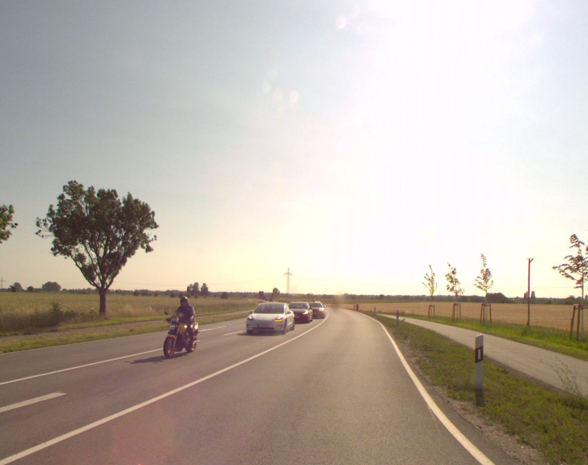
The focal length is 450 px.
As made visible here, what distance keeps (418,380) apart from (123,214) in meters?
25.8

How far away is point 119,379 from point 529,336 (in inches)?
859

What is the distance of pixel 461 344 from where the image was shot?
18.1 meters

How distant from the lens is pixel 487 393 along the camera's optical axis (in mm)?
7490

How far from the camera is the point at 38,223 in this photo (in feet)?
91.0

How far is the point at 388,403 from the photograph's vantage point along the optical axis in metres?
6.50

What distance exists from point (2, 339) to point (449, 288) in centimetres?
3996

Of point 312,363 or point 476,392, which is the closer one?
point 476,392

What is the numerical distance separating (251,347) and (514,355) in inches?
340

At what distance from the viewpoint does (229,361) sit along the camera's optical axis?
1075cm

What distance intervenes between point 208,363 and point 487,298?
31208 mm

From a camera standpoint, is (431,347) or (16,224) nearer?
(431,347)

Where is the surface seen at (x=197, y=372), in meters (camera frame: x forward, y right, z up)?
(9.01, -2.06, -2.90)

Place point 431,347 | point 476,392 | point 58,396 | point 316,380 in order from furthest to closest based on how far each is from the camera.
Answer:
point 431,347, point 316,380, point 476,392, point 58,396

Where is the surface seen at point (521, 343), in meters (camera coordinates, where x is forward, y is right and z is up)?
(20.55, 9.96, -4.93)

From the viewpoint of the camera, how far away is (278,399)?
6.68 metres

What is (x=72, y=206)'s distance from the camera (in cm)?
3031

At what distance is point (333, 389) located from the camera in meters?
7.59

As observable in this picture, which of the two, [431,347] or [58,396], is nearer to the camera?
[58,396]

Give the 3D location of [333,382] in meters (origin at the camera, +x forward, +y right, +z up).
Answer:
(8.27, 0.73, -2.80)

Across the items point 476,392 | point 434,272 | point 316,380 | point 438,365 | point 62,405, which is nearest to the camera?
point 62,405

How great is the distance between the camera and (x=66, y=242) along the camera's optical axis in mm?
28058

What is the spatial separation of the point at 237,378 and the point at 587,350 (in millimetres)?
15196
